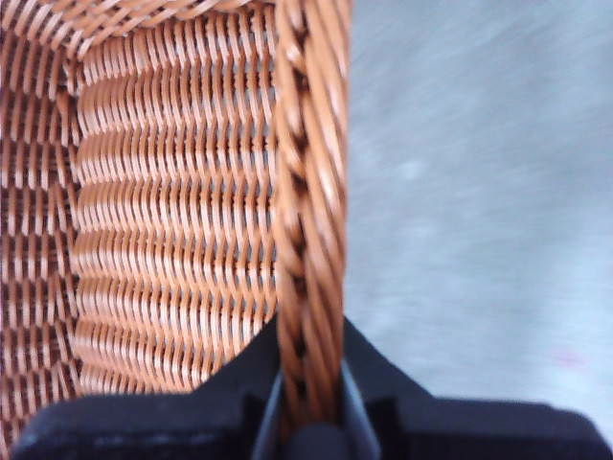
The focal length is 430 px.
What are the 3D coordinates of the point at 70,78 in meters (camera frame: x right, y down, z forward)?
(-0.128, -0.079, 0.227)

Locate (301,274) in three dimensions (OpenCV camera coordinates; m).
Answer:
(-0.003, 0.010, 0.090)

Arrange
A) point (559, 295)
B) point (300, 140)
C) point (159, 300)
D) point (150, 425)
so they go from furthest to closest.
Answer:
1. point (559, 295)
2. point (159, 300)
3. point (300, 140)
4. point (150, 425)

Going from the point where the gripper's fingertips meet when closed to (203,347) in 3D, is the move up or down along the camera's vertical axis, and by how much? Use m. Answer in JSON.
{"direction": "down", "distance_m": 0.026}

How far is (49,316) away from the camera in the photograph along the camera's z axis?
0.741 feet

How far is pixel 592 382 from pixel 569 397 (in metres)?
0.01

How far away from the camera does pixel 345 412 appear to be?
0.278 ft

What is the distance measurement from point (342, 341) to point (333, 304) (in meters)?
0.02

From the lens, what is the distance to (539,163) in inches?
8.74

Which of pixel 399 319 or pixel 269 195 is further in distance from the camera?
pixel 399 319

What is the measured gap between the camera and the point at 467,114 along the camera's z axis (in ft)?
0.76

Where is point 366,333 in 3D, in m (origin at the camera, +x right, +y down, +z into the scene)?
(0.030, 0.061, 0.252)

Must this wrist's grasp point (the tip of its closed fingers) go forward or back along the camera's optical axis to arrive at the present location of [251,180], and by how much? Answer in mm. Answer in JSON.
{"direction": "forward", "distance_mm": 44}

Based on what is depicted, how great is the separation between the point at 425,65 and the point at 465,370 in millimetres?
167

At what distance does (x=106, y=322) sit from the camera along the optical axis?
0.713 ft

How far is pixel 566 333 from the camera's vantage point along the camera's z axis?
222 mm

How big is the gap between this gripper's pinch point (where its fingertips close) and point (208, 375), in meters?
0.08

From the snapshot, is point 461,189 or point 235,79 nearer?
point 235,79

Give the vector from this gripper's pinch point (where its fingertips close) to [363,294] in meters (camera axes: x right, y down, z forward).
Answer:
(0.029, 0.013, 0.117)

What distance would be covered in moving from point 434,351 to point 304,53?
0.20m

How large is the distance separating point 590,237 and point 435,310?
0.09m

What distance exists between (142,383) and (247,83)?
0.15 m

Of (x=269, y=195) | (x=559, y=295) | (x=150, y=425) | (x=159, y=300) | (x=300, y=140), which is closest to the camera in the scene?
(x=150, y=425)

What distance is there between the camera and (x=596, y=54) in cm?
21.3

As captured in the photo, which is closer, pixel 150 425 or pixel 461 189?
pixel 150 425

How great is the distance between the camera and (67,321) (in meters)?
0.23

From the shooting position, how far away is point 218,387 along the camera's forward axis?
81 mm
